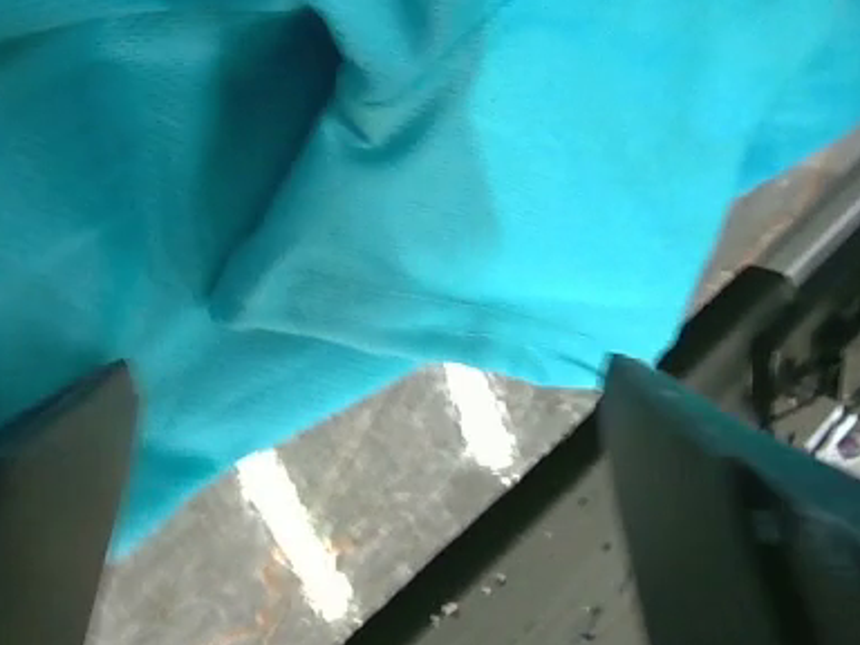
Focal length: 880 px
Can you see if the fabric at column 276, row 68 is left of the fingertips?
yes

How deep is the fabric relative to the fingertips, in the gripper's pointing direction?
~3.8 centimeters

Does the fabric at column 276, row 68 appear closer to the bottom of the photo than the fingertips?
no

